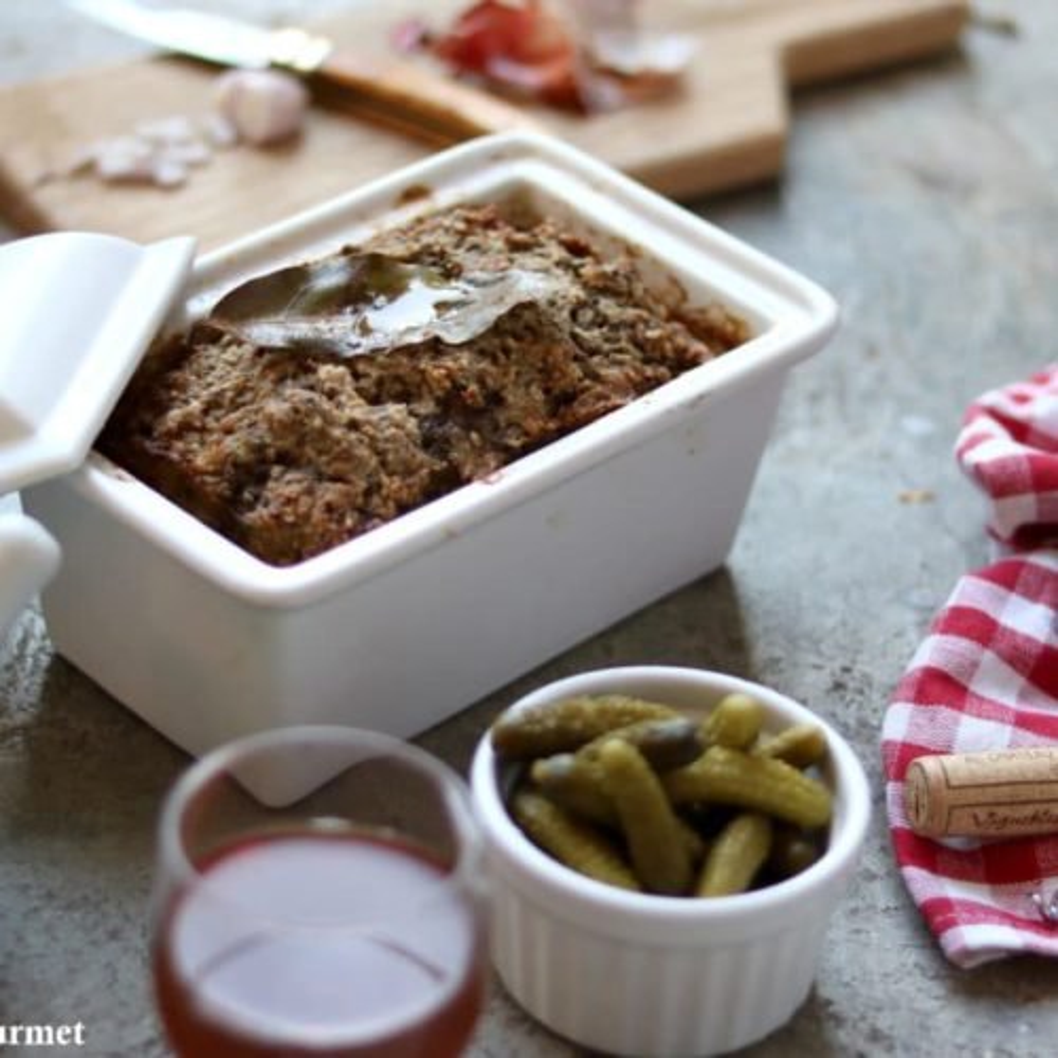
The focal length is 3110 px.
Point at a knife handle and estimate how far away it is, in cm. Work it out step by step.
Position in the image: (417, 98)
Edges: (314, 68), (538, 130)
Span in the image = √((538 − 314)² + (130 − 68)²) = 232 px
True span ≈ 6.8 cm
Depth = focal length × true span ÷ span in the image = 3110 × 6.8 ÷ 232 = 91.2 cm
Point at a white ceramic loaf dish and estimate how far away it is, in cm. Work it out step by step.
Position in the image: (455, 546)
Edges: (106, 686), (824, 293)
Span in the image = √((824 − 106)² + (686 − 293)²) = 819 px
True span ≈ 18.4 cm
Depth = focal length × true span ÷ span in the image = 3110 × 18.4 ÷ 819 = 69.9 cm
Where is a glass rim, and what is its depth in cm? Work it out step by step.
Position in the image: (293, 733)
Edges: (166, 796), (470, 796)
Span in the image = 470 − 166 = 304 px
True span ≈ 5.7 cm
Depth = focal length × true span ÷ span in the image = 3110 × 5.7 ÷ 304 = 58.3 cm
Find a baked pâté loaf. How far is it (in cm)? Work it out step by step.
Position in the image: (403, 403)
Edges: (123, 466), (720, 307)
Span in the image = √((720 − 123)² + (466 − 307)²) = 618 px
True span ≈ 13.9 cm
Depth = focal length × true span ÷ span in the image = 3110 × 13.9 ÷ 618 = 69.9 cm
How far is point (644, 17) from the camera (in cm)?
99.2
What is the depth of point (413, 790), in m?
0.59
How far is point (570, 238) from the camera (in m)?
0.76
